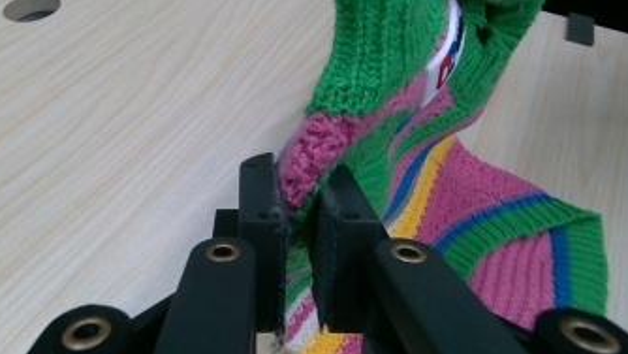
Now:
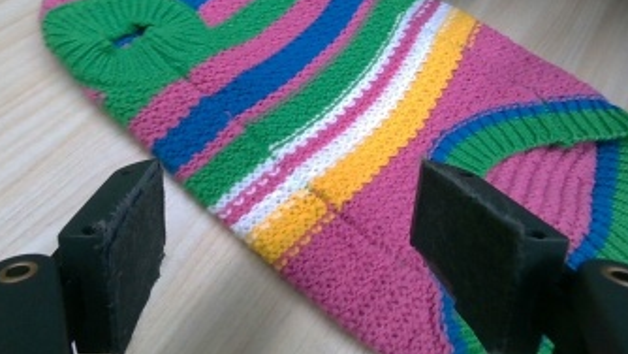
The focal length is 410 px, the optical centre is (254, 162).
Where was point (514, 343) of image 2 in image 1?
on the gripper
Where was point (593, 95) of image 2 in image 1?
[537, 191]
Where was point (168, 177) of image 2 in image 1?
hidden
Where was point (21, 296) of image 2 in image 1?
on the gripper
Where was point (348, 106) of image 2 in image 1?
hidden
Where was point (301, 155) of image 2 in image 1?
hidden
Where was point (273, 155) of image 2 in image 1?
hidden
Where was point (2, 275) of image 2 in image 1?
on the gripper
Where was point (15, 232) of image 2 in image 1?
hidden
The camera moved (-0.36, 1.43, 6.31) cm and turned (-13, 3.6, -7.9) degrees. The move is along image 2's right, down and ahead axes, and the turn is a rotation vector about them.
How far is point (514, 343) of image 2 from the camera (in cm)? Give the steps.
In image 1: it moves with the camera, so can't triangulate
Depth ≈ 7.0 cm
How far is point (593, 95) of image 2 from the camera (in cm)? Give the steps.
In image 1: (537, 191)
Lens distortion: small
With the camera's turn undone = (537, 191) rotated by (13, -3.6, 7.9) degrees = (500, 134)
Shift in x = 500 - 593 = -93 px
Pixels from centre = 500 - 254 = 246 px
Depth = (focal length · move right - pixels from centre · move ahead) / shift = (410 · (-0.36) - 246 · 6.31) / (-93) = (-147.6 - 1552.26) / (-93) = -1699.86 / (-93) = 18.3 cm
